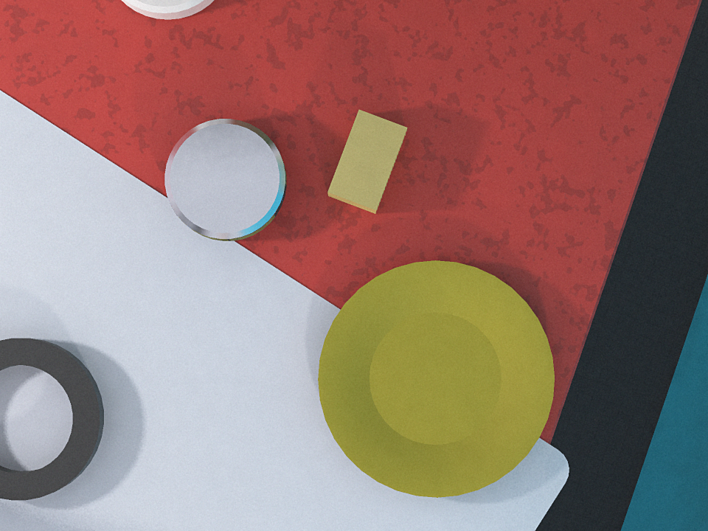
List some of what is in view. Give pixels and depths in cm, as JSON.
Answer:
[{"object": "can", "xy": [226, 179], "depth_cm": 139.2}, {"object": "plate", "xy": [436, 379], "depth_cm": 141.7}]

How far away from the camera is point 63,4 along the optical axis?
56.45 inches

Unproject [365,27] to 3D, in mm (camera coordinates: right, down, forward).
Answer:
(8, -172, 1433)

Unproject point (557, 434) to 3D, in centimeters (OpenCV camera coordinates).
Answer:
(23.3, 19.3, 227.0)

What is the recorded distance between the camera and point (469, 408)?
4.647 ft

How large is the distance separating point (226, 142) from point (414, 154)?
0.139 meters

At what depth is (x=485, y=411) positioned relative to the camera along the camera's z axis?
1.416 metres

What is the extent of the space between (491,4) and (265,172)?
20.8 centimetres

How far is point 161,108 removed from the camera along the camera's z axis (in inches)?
56.33

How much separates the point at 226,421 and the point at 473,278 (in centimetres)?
20.4

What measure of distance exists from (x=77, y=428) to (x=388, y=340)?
228mm

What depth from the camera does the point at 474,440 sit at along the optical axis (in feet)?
4.636

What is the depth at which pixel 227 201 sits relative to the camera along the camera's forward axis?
1391 millimetres

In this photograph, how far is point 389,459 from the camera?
1.406 metres

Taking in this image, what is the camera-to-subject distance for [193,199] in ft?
4.565
